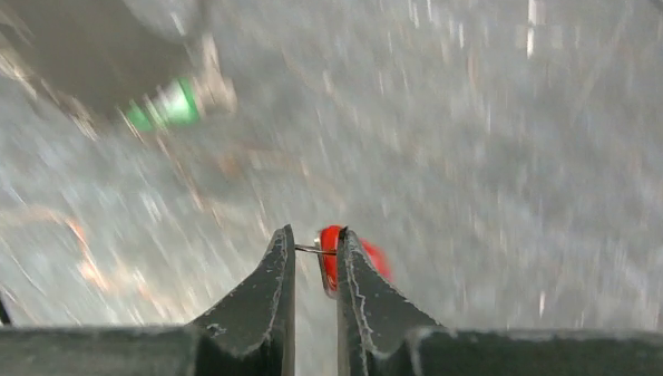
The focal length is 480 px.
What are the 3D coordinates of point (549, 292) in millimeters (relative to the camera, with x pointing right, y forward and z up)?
(110, 243, -53)

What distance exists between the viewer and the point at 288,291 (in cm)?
9.8

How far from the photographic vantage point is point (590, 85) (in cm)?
28.5

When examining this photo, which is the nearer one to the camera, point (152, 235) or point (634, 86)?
point (152, 235)

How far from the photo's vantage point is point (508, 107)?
0.280 meters

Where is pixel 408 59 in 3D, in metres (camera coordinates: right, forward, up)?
(0.047, 0.293, 0.078)

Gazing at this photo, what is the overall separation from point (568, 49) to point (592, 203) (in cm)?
9.9

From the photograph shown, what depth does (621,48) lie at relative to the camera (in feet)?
0.966

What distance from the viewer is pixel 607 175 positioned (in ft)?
0.869

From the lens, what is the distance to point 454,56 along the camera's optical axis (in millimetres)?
293

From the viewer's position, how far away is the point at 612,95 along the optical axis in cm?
28.3

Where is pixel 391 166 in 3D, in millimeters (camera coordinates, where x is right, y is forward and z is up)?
(33, 268, 12)

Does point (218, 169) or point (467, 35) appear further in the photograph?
point (467, 35)

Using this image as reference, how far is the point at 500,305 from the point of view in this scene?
0.241 meters

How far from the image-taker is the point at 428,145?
27.2cm

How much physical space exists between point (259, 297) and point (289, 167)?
7.10 inches

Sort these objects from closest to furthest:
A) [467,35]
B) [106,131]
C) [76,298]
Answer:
[76,298], [106,131], [467,35]

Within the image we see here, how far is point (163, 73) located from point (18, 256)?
0.130m

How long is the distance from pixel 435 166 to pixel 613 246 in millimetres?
100

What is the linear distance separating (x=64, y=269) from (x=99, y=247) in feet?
0.068

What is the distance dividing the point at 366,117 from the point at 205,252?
4.60 inches

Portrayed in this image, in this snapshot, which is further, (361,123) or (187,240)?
(361,123)

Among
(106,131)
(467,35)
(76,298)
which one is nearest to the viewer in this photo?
(76,298)
